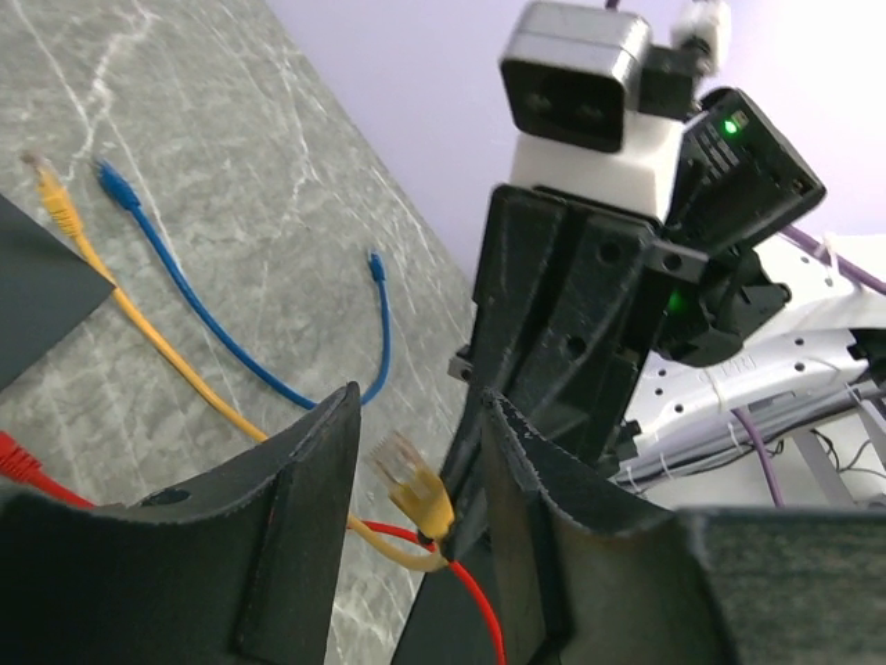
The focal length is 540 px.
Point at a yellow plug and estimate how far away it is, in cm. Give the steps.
Location: (417, 491)
Endpoints: (396, 503), (433, 473)
Size in the image = sqrt((433 - 396)^2 + (503 - 473)^2) = 48 px
Actual size ≈ 1.5 cm
Depth = focal length * actual size / size in the image = 540 * 1.5 / 48 = 16.9 cm
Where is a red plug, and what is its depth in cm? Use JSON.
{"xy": [29, 471], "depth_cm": 23.3}
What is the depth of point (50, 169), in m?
0.330
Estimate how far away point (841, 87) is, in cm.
58.0
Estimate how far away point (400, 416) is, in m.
0.491
